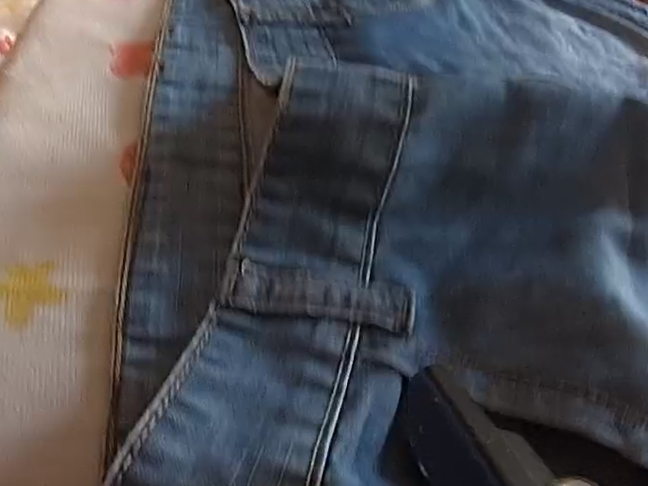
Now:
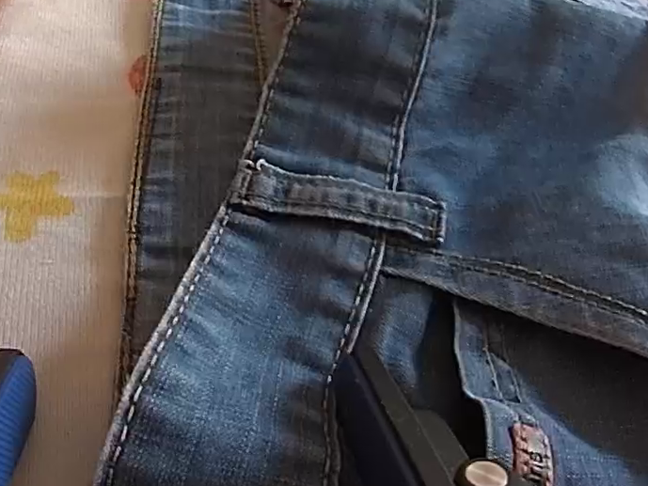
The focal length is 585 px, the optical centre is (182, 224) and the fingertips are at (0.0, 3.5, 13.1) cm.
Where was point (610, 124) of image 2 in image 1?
[585, 200]
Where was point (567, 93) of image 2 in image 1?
[542, 174]
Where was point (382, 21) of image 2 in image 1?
[356, 125]
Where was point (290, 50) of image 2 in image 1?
[271, 153]
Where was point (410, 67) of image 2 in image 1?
[383, 167]
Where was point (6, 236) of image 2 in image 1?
[4, 322]
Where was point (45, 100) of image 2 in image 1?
[41, 188]
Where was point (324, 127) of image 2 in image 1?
[303, 227]
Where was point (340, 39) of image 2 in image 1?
[316, 145]
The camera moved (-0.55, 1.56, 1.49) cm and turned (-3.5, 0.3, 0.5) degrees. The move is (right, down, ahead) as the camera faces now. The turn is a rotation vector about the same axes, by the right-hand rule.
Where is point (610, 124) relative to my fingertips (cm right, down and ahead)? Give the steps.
Same point in image 1: (585, 200)
Lens distortion: too large to triangulate
Depth by eye ≈ 16.1 cm
Right of the camera ≈ 15.0 cm
Down from the camera ≈ -3.5 cm
Offset = (right, down, depth) - fingertips = (15.0, -3.5, 16.1) - (0.0, 3.5, 13.1) = (15.0, -7.0, 3.0) cm
Would the fingertips close on that exact spot? no
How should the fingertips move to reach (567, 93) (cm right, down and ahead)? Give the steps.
Same point in image 1: (542, 174)
Lens distortion: too large to triangulate
Depth by eye ≈ 16.6 cm
Right of the camera ≈ 13.3 cm
Down from the camera ≈ -4.5 cm
Offset = (right, down, depth) - fingertips = (13.3, -4.5, 16.6) - (0.0, 3.5, 13.1) = (13.3, -8.0, 3.5) cm
Would the fingertips close on that exact spot? no
